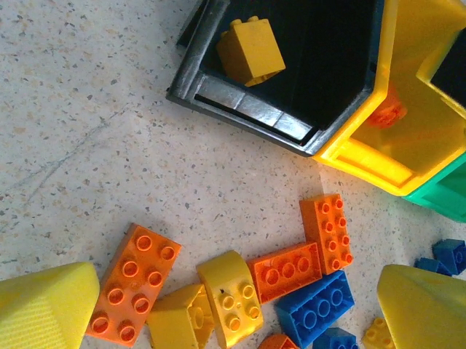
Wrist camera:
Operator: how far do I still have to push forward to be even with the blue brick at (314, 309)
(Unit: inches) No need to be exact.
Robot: 3 in more.
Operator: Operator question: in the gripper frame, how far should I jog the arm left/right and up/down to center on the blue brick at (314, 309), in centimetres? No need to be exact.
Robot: Go 6 cm to the right and 12 cm down.
